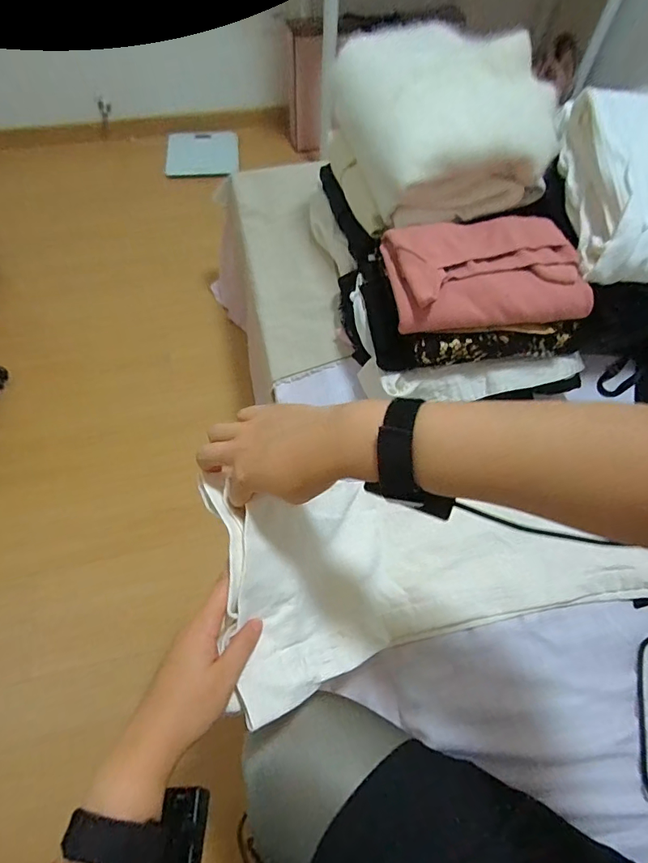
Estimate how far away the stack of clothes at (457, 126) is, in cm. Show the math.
Opposite edges: (332, 123), (558, 123)
Physical span: about 31.4 cm
Apparent span = 558 - 332 = 226 px
Focal length: about 460 px
Distance from the camera = focal length * physical span / apparent span = 460 * 31.4 / 226 = 63.9 cm
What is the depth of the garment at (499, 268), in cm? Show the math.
Opposite edges: (390, 286), (579, 266)
Physical span: about 24.1 cm
Apparent span = sqrt((579 - 390)^2 + (286 - 266)^2) = 190 px
Distance from the camera = focal length * physical span / apparent span = 460 * 24.1 / 190 = 58.3 cm
